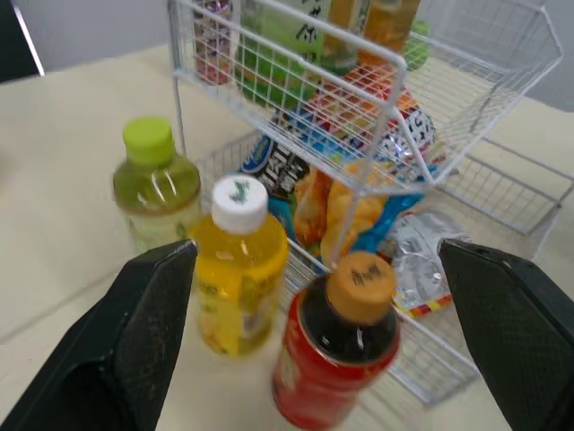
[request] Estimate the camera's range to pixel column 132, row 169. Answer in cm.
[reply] Roughly 22.2 cm
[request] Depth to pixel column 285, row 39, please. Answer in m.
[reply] Roughly 0.209 m
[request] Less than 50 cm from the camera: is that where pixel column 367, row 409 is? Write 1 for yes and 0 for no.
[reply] 1
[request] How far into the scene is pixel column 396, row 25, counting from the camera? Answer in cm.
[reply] Roughly 28.4 cm
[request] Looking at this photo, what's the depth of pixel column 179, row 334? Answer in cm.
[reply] Roughly 8.6 cm
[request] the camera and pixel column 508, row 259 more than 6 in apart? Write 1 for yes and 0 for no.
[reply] 0
